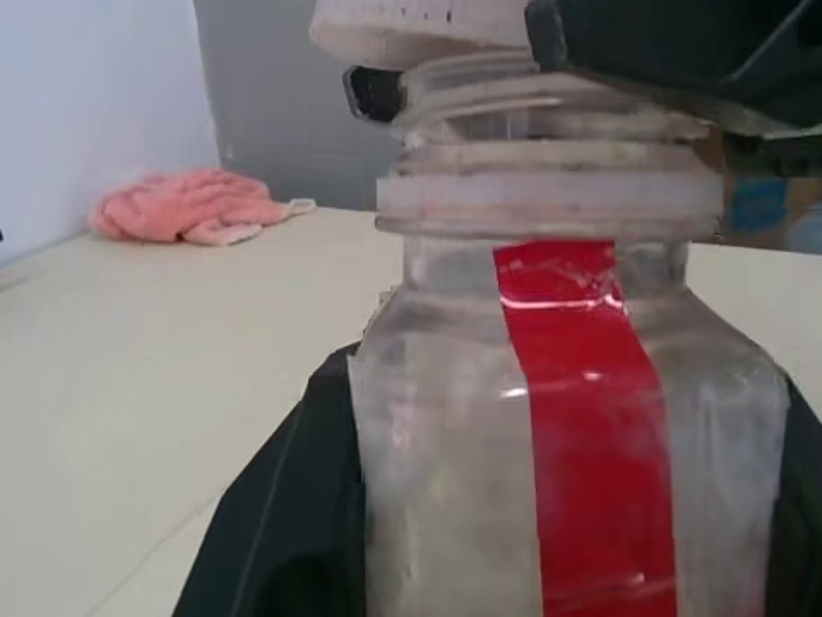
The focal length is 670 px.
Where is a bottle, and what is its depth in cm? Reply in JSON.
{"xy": [562, 444], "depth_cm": 5.9}
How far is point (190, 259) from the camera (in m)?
0.61
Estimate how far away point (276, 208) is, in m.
0.71
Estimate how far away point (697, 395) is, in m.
0.06
